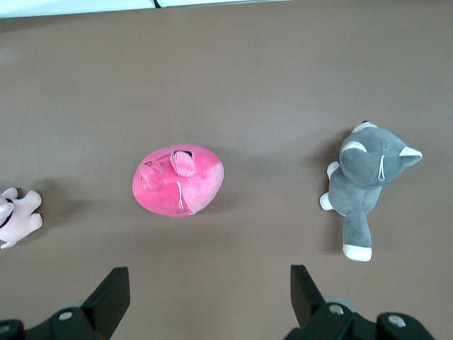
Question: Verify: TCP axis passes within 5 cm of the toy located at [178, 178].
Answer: No

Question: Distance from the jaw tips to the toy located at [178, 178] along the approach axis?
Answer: About 33.0 cm

